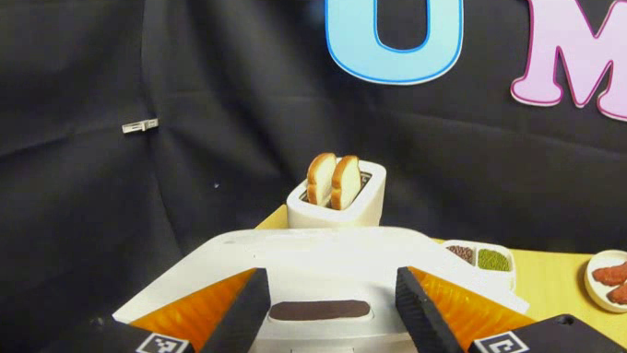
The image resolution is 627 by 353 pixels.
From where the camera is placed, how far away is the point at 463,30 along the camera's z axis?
0.442 m

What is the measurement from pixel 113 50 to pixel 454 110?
2.765 feet

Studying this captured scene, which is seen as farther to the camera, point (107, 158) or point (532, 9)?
point (107, 158)

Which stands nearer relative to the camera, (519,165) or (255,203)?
(519,165)

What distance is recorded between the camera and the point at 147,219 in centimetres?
80.4

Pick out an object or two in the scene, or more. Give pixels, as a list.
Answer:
- white rice cooker (325, 288)

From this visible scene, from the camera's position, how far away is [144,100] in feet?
2.341

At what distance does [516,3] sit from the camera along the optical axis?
0.366 metres

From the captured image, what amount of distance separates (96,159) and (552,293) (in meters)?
1.077

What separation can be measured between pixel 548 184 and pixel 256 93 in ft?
2.357

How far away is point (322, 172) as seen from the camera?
0.448 meters

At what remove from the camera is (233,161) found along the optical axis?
793 mm

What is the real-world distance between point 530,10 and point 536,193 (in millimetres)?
437

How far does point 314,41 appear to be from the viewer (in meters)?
0.562

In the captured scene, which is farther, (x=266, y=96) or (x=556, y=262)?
(x=266, y=96)

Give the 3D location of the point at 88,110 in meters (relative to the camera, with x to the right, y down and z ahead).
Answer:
(-0.578, -0.171, 0.576)

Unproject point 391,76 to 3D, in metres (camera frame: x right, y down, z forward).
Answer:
(0.155, -0.225, 0.539)

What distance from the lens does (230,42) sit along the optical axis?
630 millimetres
